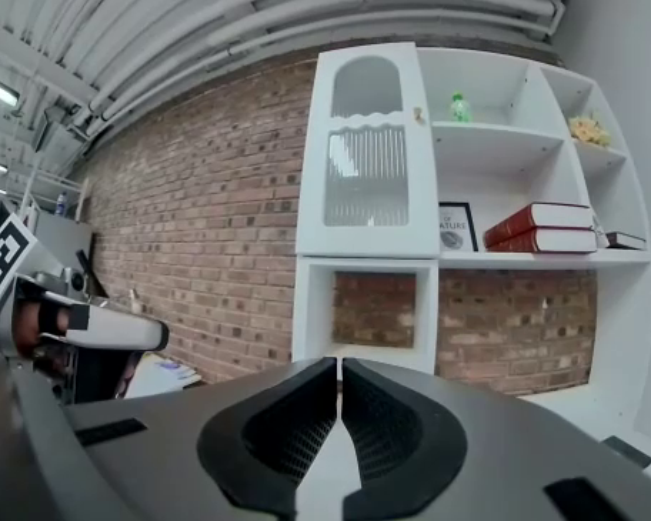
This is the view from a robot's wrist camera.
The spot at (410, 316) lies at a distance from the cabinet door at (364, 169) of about 0.484m.
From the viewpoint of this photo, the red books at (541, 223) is 0.304m away.
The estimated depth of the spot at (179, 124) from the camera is 1.158m.
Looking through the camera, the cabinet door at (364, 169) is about 0.445m away.
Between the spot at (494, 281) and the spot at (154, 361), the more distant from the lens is the spot at (154, 361).
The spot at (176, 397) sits 0.060m from the camera.
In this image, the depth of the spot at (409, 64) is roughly 0.430m.
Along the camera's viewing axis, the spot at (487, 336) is 0.576m out.
